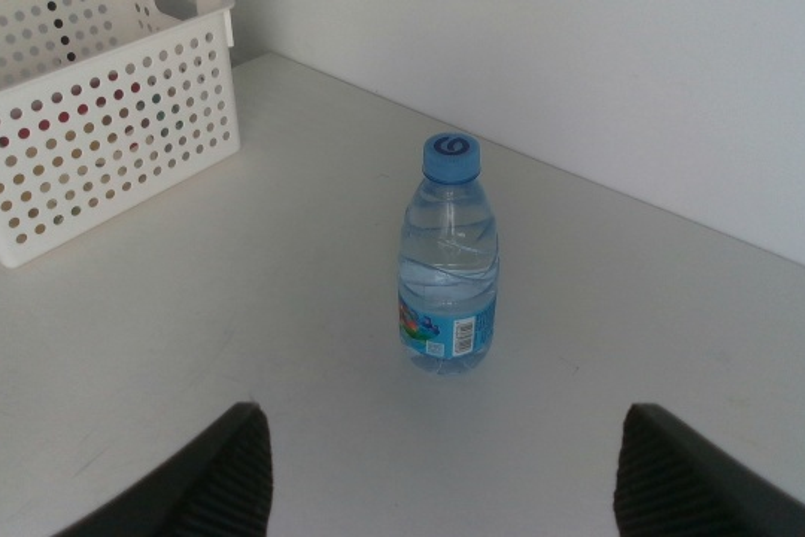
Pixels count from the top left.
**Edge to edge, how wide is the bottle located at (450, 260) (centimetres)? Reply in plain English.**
The real-world width of the bottle located at (450, 260) is close to 5.9 centimetres.

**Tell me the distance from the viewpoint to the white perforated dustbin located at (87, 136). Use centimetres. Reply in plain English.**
The distance between the lens and the white perforated dustbin located at (87, 136) is 52.9 centimetres.

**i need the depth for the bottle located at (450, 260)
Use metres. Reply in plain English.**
In camera coordinates, the bottle located at (450, 260) has a depth of 0.384 metres.

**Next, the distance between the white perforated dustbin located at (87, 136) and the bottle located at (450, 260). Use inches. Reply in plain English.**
The distance separating the white perforated dustbin located at (87, 136) and the bottle located at (450, 260) is roughly 12.8 inches.

